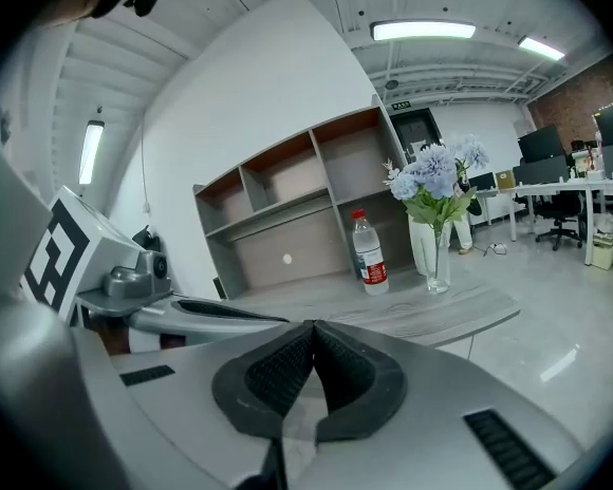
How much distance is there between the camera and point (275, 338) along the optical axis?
3.15 inches

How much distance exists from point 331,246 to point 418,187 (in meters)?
0.469

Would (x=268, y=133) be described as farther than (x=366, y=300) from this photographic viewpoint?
Yes

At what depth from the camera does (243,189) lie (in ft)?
2.458

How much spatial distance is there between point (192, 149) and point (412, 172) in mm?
1168

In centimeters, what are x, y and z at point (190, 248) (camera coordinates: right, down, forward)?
(-76.7, 2.7, 93.6)

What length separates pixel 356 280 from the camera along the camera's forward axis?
0.524 metres

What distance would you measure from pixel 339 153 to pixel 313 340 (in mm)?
650

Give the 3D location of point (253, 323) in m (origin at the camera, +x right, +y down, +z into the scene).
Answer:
(-0.034, 0.050, 0.094)

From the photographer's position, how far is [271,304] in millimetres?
548

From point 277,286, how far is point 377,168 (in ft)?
2.173

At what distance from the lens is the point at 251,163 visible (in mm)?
591

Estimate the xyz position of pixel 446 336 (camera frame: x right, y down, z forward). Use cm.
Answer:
(22.2, 14.8, 18.3)

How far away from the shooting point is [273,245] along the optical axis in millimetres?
748

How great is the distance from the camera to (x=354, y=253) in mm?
542

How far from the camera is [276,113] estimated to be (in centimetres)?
60.9

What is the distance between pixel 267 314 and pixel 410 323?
1.309 ft

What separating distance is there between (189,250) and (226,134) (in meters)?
0.758

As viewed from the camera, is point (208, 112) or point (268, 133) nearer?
point (268, 133)

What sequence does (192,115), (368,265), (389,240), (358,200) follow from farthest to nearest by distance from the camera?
(192,115) → (389,240) → (358,200) → (368,265)

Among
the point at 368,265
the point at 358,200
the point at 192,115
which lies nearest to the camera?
the point at 368,265

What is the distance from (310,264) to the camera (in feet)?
2.328

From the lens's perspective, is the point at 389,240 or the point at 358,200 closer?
the point at 358,200
